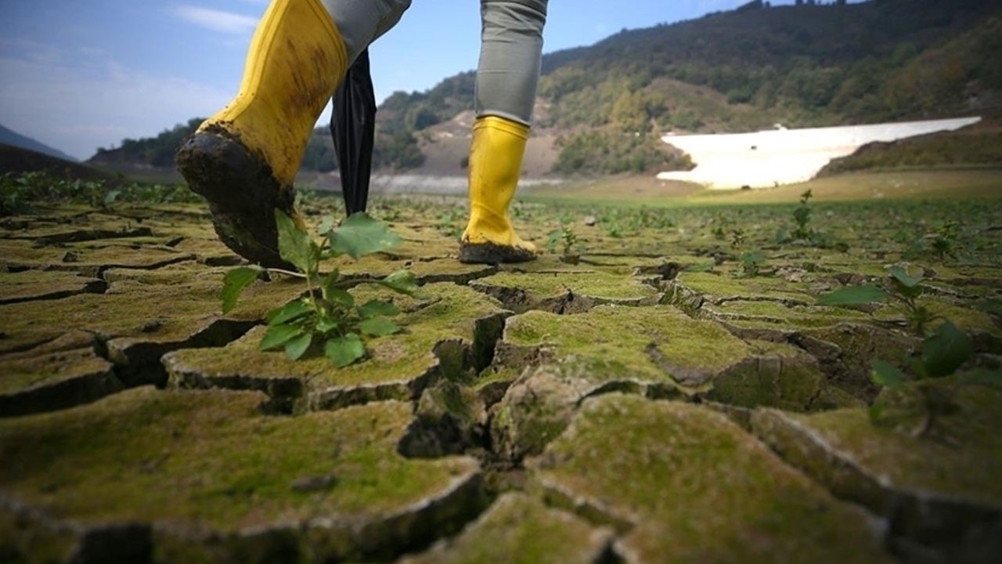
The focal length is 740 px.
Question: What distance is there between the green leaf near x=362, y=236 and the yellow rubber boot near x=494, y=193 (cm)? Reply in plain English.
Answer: The Euclidean distance from the green leaf near x=362, y=236 to the yellow rubber boot near x=494, y=193 measures 63.7 centimeters.

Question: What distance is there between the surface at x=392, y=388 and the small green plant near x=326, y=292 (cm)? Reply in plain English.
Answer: The Euclidean distance from the surface at x=392, y=388 to the small green plant near x=326, y=292 measures 16.4 centimeters.

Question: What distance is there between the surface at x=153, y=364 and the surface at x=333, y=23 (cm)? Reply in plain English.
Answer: The Euclidean distance from the surface at x=153, y=364 to the surface at x=333, y=23 measures 56.7 centimeters.

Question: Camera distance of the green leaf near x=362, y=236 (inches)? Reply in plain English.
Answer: The green leaf near x=362, y=236 appears at a camera distance of 30.8 inches.

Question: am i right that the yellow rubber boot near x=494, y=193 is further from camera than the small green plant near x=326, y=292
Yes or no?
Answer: yes

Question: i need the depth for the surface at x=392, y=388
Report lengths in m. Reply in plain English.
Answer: Looking through the camera, the surface at x=392, y=388 is about 0.706 meters away.

